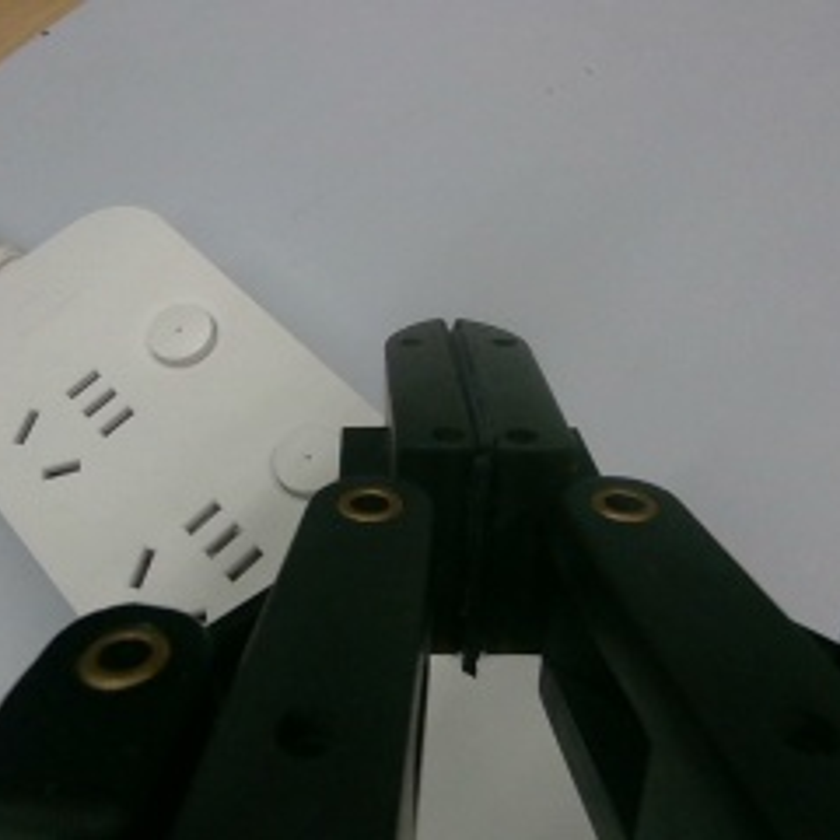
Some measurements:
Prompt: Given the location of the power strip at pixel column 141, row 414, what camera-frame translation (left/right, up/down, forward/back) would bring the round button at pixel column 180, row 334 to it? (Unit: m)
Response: left 0.006; down 0.017; back 0.006

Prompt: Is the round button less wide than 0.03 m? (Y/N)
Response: Y

